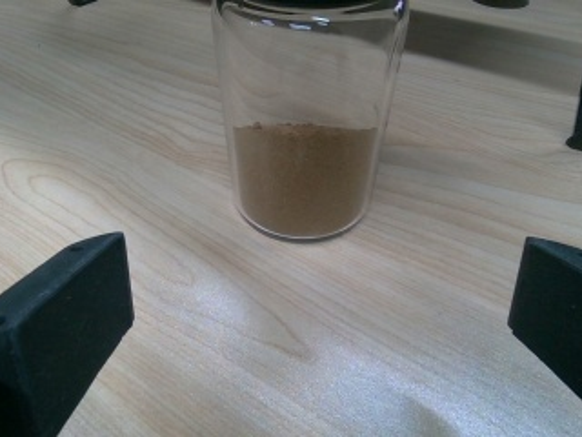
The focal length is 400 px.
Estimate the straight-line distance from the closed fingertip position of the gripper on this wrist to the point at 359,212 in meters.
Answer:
0.025

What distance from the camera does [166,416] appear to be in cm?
9.1

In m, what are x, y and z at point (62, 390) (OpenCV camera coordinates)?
(-0.035, 0.027, 0.060)

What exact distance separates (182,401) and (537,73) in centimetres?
22.4

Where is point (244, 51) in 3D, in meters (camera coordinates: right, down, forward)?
(-0.010, -0.038, 0.089)

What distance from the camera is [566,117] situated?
0.581 ft

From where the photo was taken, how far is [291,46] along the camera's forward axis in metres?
0.085

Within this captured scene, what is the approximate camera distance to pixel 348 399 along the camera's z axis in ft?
0.309

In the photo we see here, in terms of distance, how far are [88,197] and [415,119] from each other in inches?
5.46

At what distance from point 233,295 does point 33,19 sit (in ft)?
0.884

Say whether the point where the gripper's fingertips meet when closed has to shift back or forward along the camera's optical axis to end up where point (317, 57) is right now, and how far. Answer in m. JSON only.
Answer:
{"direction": "back", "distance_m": 0.026}

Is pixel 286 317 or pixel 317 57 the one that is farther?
pixel 286 317

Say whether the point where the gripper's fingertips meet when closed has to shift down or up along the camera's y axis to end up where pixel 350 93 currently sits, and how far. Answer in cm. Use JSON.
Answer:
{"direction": "up", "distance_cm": 3.8}

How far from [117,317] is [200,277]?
0.043 meters

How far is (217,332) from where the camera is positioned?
0.349 feet

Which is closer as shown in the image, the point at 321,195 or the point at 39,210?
the point at 321,195

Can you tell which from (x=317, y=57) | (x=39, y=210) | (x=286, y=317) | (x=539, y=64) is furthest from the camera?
(x=539, y=64)

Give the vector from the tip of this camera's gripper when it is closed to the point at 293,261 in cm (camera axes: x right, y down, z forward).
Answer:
(-0.6, 0.5, 1.0)

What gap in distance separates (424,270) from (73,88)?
7.45 inches

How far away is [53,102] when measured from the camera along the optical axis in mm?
188

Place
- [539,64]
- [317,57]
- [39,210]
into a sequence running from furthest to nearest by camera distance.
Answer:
1. [539,64]
2. [39,210]
3. [317,57]

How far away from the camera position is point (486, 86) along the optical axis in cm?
19.6

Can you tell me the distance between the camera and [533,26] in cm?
24.7

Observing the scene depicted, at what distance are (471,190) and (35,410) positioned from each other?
14.1 cm

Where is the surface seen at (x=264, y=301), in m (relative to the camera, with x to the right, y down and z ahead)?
(-0.008, 0.024, 0.113)

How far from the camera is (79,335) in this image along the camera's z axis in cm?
6.4

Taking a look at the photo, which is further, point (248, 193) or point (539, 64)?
point (539, 64)
